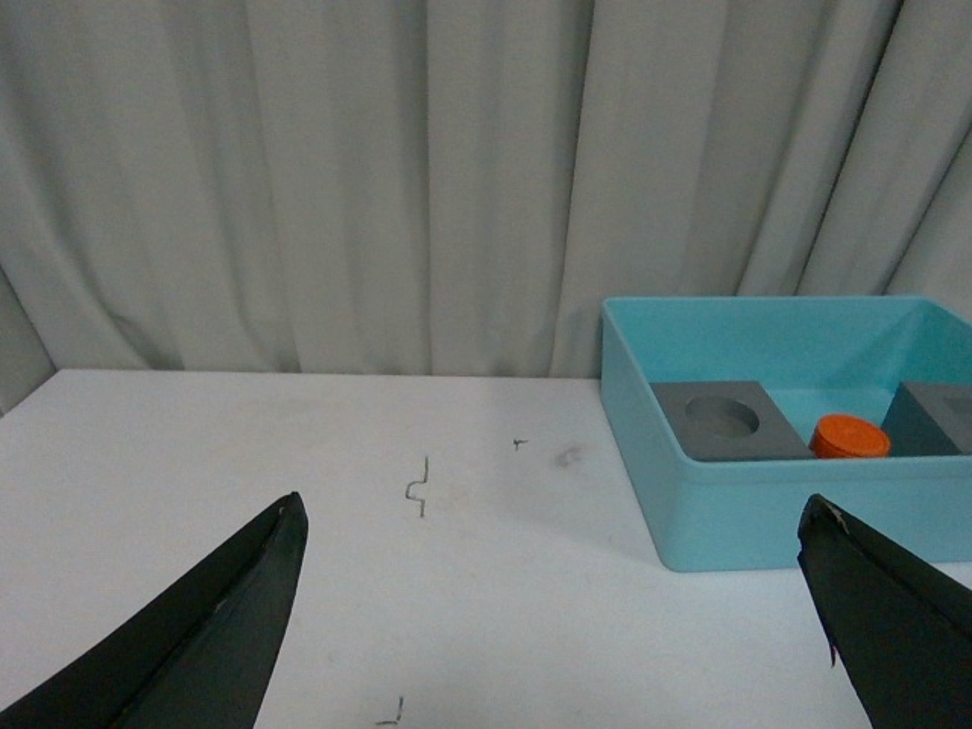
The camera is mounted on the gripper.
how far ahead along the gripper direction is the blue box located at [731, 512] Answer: 20.2 cm.
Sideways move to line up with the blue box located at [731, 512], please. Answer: Right: 14.3 cm.
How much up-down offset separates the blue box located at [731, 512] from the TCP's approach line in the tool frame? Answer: Down: 19.1 cm.
